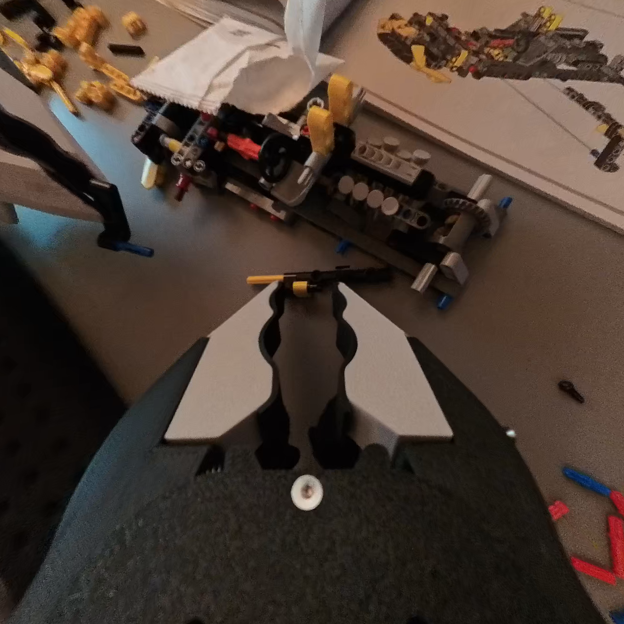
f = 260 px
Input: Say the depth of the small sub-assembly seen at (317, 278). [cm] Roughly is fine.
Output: 15cm
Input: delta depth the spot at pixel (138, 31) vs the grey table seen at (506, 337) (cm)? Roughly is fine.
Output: 8cm
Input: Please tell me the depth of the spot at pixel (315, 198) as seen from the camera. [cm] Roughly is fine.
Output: 16cm
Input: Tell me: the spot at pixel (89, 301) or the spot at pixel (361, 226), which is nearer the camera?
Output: the spot at pixel (361, 226)
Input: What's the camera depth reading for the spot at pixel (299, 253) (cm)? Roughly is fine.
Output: 17cm
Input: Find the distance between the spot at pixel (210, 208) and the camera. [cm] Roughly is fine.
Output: 18cm
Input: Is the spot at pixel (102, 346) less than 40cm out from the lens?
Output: yep
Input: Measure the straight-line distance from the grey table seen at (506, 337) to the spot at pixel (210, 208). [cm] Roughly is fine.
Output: 20cm
